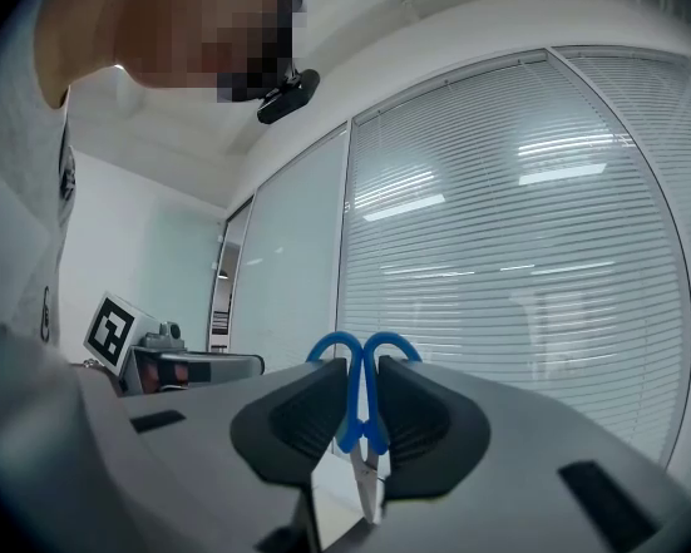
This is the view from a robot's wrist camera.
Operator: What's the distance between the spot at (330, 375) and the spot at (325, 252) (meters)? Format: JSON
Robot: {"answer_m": 0.713}
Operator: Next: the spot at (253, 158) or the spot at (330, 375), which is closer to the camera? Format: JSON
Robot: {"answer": "spot at (330, 375)"}
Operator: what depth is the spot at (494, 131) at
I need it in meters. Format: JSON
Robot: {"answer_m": 0.401}
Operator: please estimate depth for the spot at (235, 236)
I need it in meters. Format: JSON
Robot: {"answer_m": 1.980}
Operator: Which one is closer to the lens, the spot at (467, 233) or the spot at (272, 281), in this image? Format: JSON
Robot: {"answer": "spot at (467, 233)"}
